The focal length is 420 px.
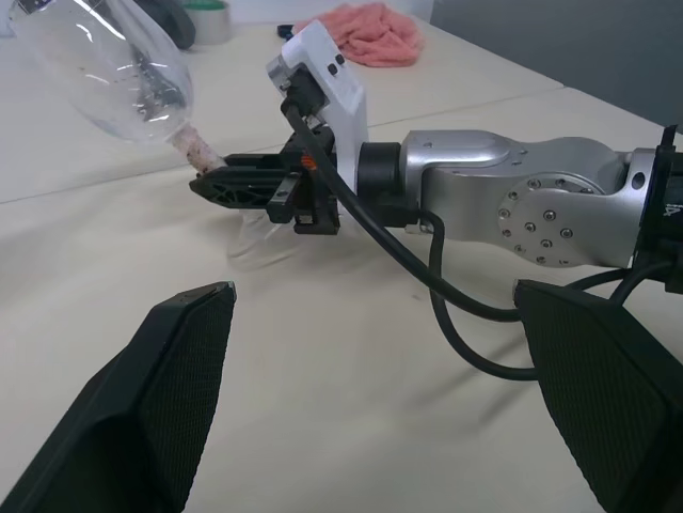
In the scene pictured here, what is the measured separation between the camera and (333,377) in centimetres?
23.0

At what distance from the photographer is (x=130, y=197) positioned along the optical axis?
333mm

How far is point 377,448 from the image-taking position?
20.3cm

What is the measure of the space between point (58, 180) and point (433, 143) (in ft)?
0.99

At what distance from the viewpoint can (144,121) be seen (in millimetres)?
229

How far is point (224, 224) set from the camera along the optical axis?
0.32 meters

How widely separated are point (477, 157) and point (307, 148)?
8.7cm

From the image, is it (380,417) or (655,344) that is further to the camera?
(380,417)

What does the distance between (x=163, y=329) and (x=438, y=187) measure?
7.10 inches

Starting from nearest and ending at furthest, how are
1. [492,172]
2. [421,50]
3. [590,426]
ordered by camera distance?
[590,426] → [492,172] → [421,50]

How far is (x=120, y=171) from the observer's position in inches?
14.03

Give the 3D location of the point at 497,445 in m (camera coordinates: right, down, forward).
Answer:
(0.078, 0.093, 0.209)

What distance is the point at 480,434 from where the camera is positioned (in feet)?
0.70

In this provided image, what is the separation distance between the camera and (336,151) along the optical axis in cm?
22.1

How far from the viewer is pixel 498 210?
21.3 centimetres

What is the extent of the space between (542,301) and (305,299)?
190mm

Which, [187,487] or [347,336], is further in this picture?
[347,336]

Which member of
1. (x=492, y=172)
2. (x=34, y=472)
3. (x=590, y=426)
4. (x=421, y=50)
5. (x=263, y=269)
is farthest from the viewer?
(x=421, y=50)

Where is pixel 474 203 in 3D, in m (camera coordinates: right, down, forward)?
(0.069, -0.028, 0.218)

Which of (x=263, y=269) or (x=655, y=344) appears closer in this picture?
(x=655, y=344)

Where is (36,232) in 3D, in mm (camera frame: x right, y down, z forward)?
(-214, -18, 294)

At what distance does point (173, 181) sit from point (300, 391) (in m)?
0.22

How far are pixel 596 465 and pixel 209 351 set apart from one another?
7.3 centimetres
